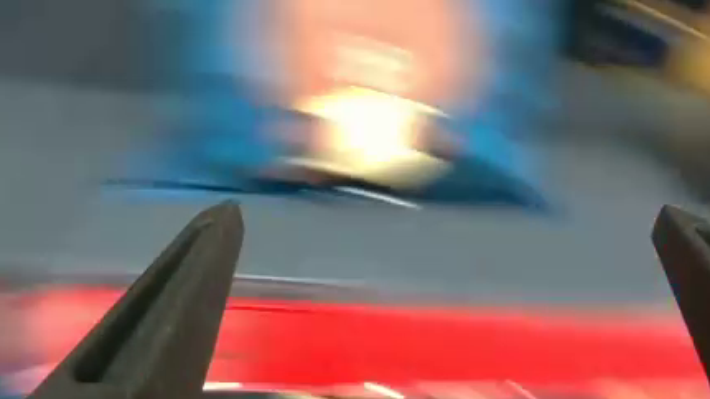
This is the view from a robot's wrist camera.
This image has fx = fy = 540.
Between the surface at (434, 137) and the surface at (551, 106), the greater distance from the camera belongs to the surface at (551, 106).
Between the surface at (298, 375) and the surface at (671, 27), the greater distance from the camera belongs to the surface at (671, 27).
